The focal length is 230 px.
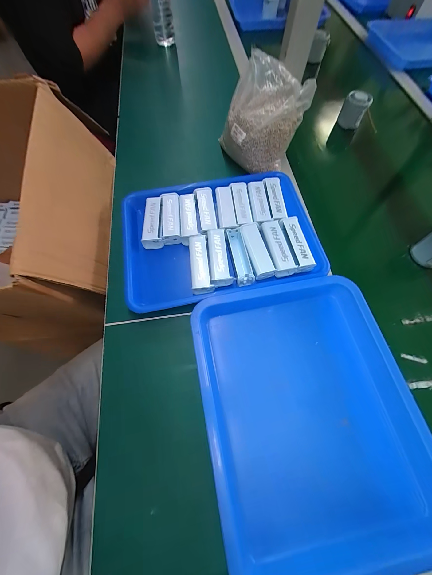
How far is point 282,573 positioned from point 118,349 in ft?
1.17

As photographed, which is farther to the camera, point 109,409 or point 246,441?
point 109,409

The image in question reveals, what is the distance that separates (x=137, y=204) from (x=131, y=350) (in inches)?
10.96

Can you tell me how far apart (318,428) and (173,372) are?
0.25 m

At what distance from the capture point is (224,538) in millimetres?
267

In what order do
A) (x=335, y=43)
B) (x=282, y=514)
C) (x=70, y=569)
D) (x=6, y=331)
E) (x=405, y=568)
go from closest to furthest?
(x=405, y=568) < (x=282, y=514) < (x=70, y=569) < (x=6, y=331) < (x=335, y=43)

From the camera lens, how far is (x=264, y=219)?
0.42 meters

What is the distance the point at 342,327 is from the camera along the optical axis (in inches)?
14.90

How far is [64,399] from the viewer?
462 mm

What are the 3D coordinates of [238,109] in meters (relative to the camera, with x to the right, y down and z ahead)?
(0.044, -0.343, 0.443)

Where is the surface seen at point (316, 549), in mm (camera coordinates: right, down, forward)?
(112, 295, 259)

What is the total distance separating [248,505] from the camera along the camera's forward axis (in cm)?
29.5

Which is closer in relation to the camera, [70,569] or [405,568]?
[405,568]

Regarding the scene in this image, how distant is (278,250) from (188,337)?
21.9cm

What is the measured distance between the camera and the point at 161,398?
1.341ft

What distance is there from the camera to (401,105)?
1142 mm

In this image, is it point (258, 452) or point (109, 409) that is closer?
point (258, 452)

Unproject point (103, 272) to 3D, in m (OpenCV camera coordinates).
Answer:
(-0.206, -0.027, 0.421)

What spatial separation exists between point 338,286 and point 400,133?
4.620ft

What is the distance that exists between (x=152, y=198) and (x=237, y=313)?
10.78 inches

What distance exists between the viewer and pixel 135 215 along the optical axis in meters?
0.46

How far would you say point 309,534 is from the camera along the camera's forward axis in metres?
0.27

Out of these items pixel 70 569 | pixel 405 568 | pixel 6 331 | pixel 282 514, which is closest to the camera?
pixel 405 568
